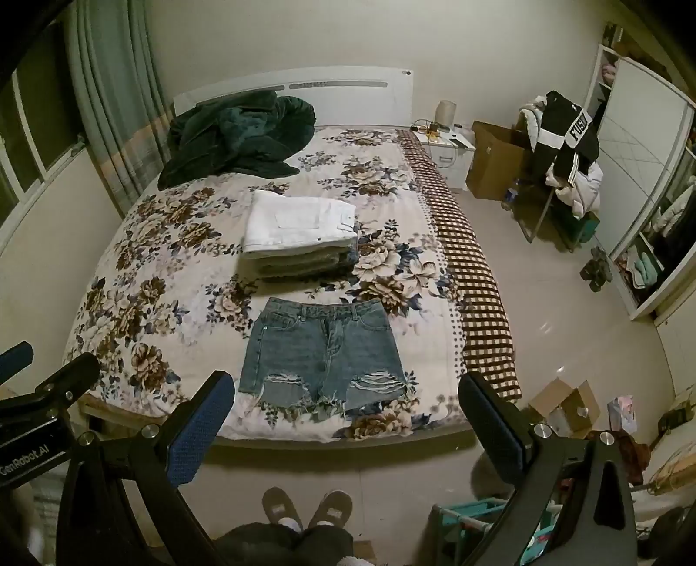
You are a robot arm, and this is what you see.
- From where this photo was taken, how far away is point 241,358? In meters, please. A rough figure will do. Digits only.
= 0.72
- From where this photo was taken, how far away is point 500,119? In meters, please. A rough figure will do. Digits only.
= 1.63
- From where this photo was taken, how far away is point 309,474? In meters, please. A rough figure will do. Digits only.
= 0.90
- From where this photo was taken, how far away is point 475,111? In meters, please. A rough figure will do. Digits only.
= 1.61
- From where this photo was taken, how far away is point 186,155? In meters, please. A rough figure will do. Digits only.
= 1.19
